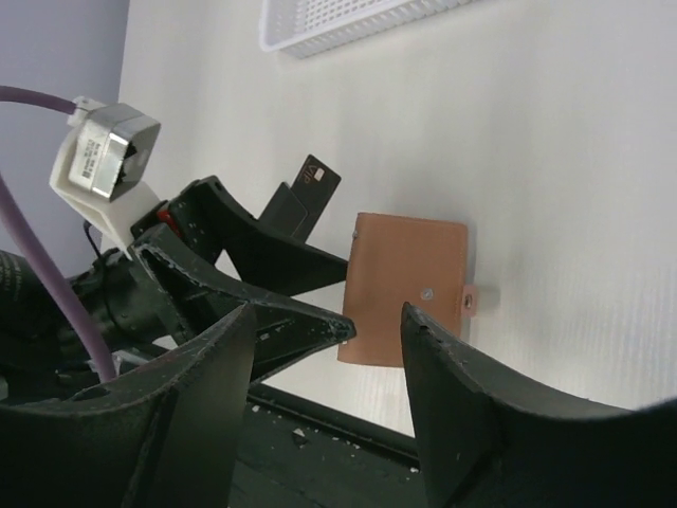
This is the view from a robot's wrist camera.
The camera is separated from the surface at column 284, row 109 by 44.5 centimeters.
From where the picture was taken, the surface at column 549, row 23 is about 28.2 centimeters away.
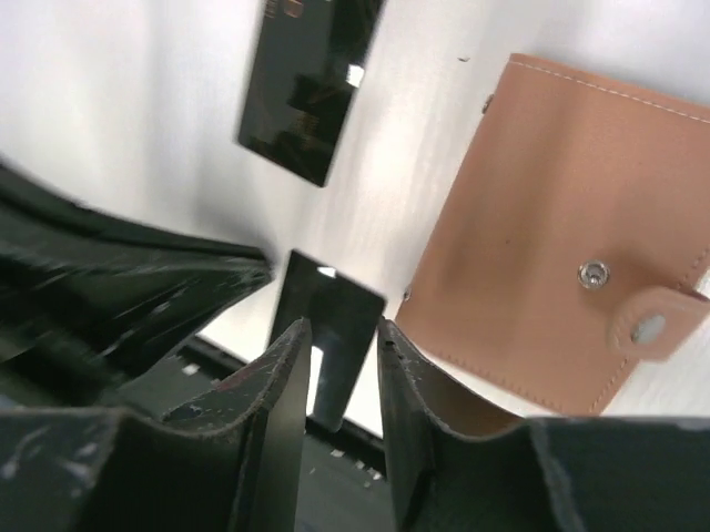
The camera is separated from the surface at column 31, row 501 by 2.9 centimeters.
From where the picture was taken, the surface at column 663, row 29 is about 12.1 centimeters away.
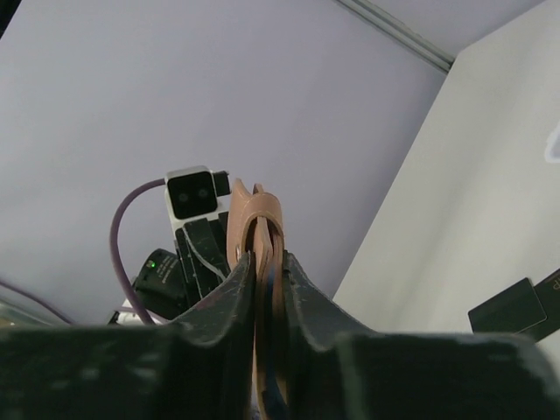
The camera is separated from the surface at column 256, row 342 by 10.8 centimeters.
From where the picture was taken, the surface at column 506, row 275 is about 39.8 centimeters away.
